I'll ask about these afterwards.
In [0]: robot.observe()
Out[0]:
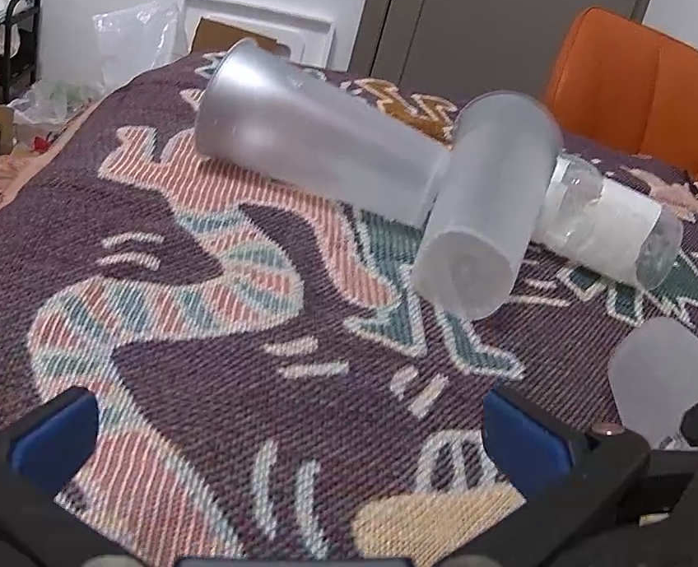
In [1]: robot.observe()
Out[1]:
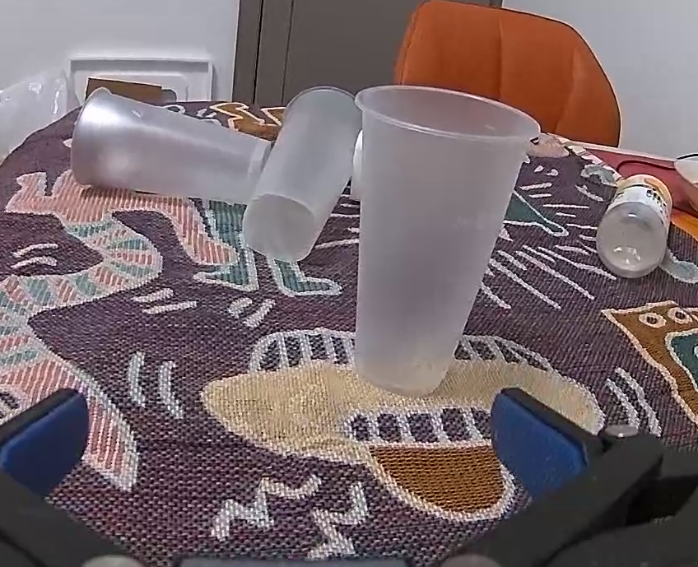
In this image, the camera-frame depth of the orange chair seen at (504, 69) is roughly 107.3cm.
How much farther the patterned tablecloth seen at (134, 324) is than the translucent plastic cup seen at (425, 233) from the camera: 6.1cm.
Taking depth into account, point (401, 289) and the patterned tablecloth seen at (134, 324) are 15.3cm apart.
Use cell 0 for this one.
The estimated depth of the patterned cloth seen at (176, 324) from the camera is 26.8cm.
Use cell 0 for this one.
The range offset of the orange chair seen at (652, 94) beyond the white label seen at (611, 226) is 54.2cm.
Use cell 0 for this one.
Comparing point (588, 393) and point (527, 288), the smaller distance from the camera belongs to point (588, 393).
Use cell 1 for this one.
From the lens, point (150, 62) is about 175.1cm away.
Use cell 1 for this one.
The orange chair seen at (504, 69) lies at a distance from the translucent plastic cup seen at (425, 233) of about 92.1cm.
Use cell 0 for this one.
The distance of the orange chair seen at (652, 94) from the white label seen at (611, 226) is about 70.3cm.
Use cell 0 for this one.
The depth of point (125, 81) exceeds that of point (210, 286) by 124.8cm.
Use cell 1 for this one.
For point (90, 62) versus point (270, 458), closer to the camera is point (270, 458).
